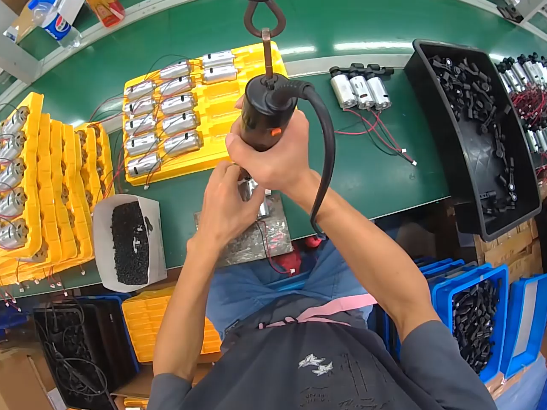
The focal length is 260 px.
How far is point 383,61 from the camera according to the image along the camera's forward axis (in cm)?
47.9

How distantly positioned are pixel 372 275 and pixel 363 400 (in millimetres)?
148

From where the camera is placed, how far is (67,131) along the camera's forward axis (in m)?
0.32

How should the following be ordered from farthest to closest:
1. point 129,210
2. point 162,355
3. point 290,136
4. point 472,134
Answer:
point 472,134 → point 129,210 → point 162,355 → point 290,136

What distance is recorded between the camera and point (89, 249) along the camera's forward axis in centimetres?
32.9

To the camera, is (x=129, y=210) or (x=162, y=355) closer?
(x=162, y=355)

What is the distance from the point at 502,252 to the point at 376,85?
0.80m

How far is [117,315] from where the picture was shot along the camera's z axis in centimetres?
76.0

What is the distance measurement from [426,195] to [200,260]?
16.68 inches

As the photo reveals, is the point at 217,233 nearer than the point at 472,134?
Yes

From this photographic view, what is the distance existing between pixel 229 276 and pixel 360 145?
0.40 m

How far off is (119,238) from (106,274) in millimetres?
78

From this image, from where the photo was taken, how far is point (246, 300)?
0.55 metres

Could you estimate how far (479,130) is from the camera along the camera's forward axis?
0.46m

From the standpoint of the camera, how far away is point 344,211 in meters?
0.28

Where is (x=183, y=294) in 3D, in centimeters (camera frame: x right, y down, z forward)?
(-12.4, 12.3, 32.8)

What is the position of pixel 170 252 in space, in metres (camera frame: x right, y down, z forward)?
(-0.181, 0.082, 0.429)

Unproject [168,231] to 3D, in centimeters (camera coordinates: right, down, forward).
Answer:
(-18.6, 4.6, 43.7)

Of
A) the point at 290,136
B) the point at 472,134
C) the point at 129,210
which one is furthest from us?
the point at 472,134

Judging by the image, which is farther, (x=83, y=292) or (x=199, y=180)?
(x=83, y=292)

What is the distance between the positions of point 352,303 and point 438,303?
12.34 inches

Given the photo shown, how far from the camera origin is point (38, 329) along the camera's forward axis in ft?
1.78

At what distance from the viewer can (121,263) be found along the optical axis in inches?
15.71
